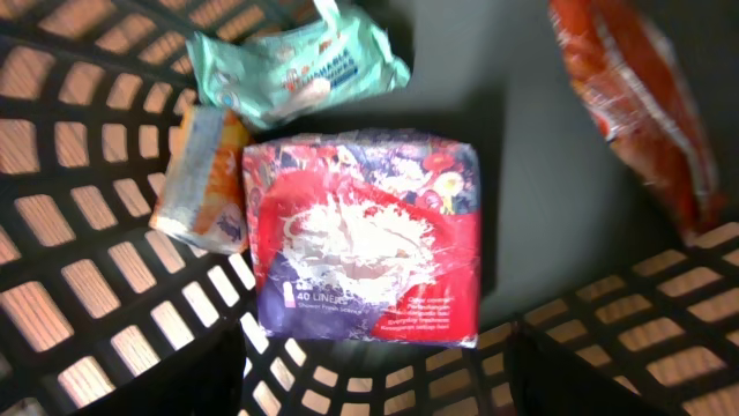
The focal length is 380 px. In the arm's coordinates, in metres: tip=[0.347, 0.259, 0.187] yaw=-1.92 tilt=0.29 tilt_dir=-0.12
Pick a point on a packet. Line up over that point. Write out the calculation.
Packet: pixel (363, 200)
Going straight down, the gripper lands at: (384, 237)
Offset right in the image ≈ -0.011 m
Offset up in the image ≈ 0.019 m
Image right, in the arm's axes = (cos(yaw), sin(yaw)) = (cos(-1.92), sin(-1.92)) = (-0.342, -0.940)
Image up, in the arm's axes = (-sin(yaw), cos(yaw)) = (0.940, -0.342)
Move = offset right · image right + offset up · image up = -0.011 · (-0.342, -0.940) + 0.019 · (0.940, -0.342) = (0.022, 0.004) m
New position = tip + move = (0.347, 0.259) + (0.022, 0.004) = (0.369, 0.263) m
Distance to move = √(0.022² + 0.004²) = 0.022 m
Lined up to begin with (within 0.02 m)? 0.022 ≥ 0.02, so no
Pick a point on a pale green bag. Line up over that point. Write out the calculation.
Pale green bag: pixel (314, 67)
Going straight down, the gripper lands at: (384, 237)
Offset right in the image ≈ -0.038 m
Offset up in the image ≈ 0.088 m
Image right, in the arm's axes = (cos(yaw), sin(yaw)) = (cos(-1.92), sin(-1.92)) = (-0.342, -0.940)
Image up, in the arm's axes = (-sin(yaw), cos(yaw)) = (0.940, -0.342)
Move = offset right · image right + offset up · image up = -0.038 · (-0.342, -0.940) + 0.088 · (0.940, -0.342) = (0.096, 0.006) m
New position = tip + move = (0.347, 0.259) + (0.096, 0.006) = (0.443, 0.265) m
Distance to move = √(0.096² + 0.006²) = 0.096 m
Lined up to begin with (within 0.02 m)? 0.096 ≥ 0.02, so no
